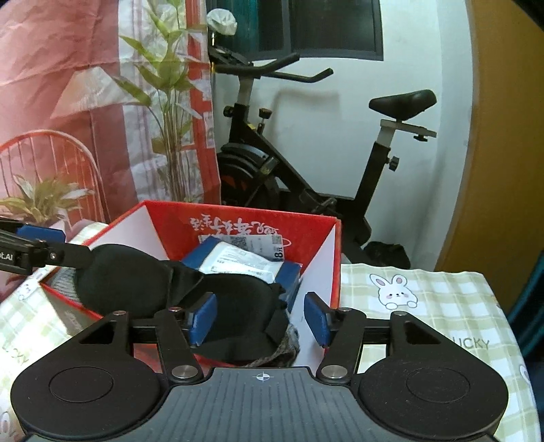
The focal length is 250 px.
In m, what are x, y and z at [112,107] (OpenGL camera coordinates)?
(-0.417, 0.369, -0.560)

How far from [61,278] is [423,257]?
116.8 centimetres

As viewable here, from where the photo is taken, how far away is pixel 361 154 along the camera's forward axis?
3.517 feet

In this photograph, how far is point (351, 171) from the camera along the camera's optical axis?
1.13m

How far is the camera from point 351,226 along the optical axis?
966 mm

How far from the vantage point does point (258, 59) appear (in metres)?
1.18

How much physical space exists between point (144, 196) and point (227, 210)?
1.772 feet

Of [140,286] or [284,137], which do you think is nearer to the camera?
[140,286]

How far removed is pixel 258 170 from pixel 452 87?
0.88 m

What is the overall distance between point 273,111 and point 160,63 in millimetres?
683

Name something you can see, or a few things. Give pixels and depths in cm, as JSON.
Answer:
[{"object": "checked bunny tablecloth", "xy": [424, 306], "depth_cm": 32.9}]

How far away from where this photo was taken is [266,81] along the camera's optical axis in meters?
1.13

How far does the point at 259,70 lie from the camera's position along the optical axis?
0.64m

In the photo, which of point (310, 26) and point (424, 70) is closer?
point (424, 70)

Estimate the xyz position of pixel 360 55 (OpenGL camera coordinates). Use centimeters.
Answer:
(46.9, 84.9, -88.8)

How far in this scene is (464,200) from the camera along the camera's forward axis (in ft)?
1.46

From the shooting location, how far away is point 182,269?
27.0 centimetres

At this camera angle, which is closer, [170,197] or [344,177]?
[170,197]
